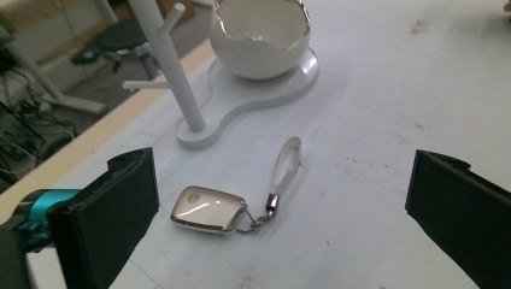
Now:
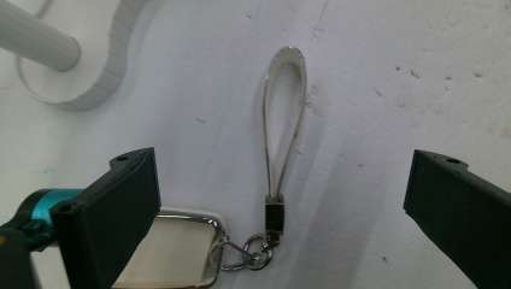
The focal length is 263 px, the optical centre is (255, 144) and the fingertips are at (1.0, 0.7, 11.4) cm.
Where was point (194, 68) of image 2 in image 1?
[251, 142]
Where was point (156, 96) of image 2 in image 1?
[230, 150]
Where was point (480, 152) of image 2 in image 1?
[385, 199]
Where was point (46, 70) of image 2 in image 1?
[188, 129]
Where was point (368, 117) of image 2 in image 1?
[329, 175]
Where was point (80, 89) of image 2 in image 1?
[198, 138]
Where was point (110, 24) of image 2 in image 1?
[221, 118]
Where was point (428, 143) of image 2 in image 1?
[358, 191]
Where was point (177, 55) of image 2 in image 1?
[245, 137]
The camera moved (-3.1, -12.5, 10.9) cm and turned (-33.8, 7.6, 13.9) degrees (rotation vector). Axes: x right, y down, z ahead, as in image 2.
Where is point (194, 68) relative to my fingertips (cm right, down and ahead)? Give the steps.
Match in image 1: (251, 142)
Lens distortion: small
Without the rotation = (251, 142) rotated by (33.8, -7.6, -13.9) degrees = (188, -28)
Disparity in y = -28 - 68 = -96 px
Pixels from centre = -28 - 144 = -172 px
Depth = (focal length × move down - pixels from centre × move ahead) / disparity = (263 × (-12.5) - (-172) × 10.9) / (-96) = (-3287.5 - (-1874.8)) / (-96) = -1412.7 / (-96) = 14.7 cm
Right of the camera = (x - centre x) × depth / focal length = (194 - 255) × 14.7 / 263 = -3.4 cm
Down from the camera = (y - centre y) × depth / focal length = (68 - 144) × 14.7 / 263 = -4.2 cm
From the fingertips = (right, down, depth) - fingertips = (-3.4, -4.2, 14.7) - (1.0, 0.7, 11.4) = (-4.4, -4.9, 3.3) cm
If I closed now, would that point be between the fingertips? no
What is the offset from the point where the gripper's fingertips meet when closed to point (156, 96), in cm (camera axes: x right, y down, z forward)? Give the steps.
Match in image 1: (230, 150)
Lens distortion: small
Without the rotation = (230, 150) rotated by (33.8, -7.6, -13.9) degrees = (166, -11)
Disparity in y = -11 - 96 = -107 px
Pixels from centre = -11 - 144 = -155 px
Depth = (focal length × move down - pixels from centre × move ahead) / disparity = (263 × (-12.5) - (-155) × 10.9) / (-107) = (-3287.5 - (-1689.5)) / (-107) = -1598 / (-107) = 14.9 cm
Right of the camera = (x - centre x) × depth / focal length = (156 - 255) × 14.9 / 263 = -5.6 cm
Down from the camera = (y - centre y) × depth / focal length = (96 - 144) × 14.9 / 263 = -2.7 cm
From the fingertips = (right, down, depth) - fingertips = (-5.6, -2.7, 14.9) - (1.0, 0.7, 11.4) = (-6.6, -3.4, 3.5) cm
If I closed now, would that point be between the fingertips? no
